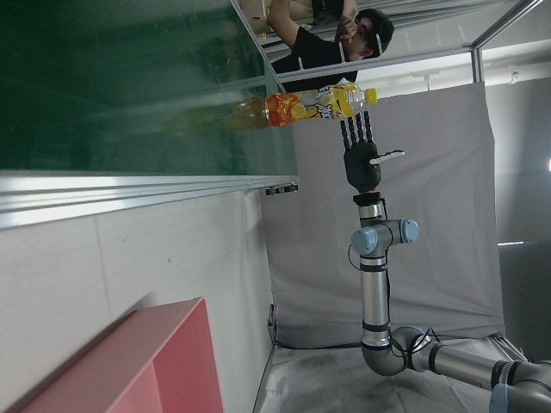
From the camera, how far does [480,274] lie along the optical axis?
5.204 feet

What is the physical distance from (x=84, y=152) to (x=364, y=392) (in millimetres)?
1329

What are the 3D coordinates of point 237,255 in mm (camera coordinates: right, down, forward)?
(-120, 153, 1212)

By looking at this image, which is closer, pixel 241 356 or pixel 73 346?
pixel 73 346

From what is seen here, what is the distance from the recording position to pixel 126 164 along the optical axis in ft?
0.741

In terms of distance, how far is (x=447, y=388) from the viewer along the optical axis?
1260 millimetres

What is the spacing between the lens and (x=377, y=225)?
117.6 cm

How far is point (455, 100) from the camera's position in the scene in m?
1.541

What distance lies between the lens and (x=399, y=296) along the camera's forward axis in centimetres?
163.2

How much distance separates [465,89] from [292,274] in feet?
3.312

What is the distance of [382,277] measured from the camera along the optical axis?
1157mm

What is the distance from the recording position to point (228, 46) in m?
0.537

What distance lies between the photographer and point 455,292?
1.605m

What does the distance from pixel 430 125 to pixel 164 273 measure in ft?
4.101

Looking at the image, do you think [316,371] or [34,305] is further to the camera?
[316,371]

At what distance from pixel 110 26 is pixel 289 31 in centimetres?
171.2

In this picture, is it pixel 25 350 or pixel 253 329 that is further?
pixel 253 329

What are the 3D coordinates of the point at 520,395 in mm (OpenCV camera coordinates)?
(548, 427, 888)

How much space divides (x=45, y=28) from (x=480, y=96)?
1.660 metres

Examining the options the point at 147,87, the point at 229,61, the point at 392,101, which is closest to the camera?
the point at 147,87

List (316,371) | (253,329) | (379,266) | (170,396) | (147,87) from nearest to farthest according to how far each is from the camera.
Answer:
(147,87)
(170,396)
(379,266)
(253,329)
(316,371)

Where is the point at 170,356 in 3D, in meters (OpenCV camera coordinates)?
(-0.166, 0.238, 0.626)

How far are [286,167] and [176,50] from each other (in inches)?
29.17
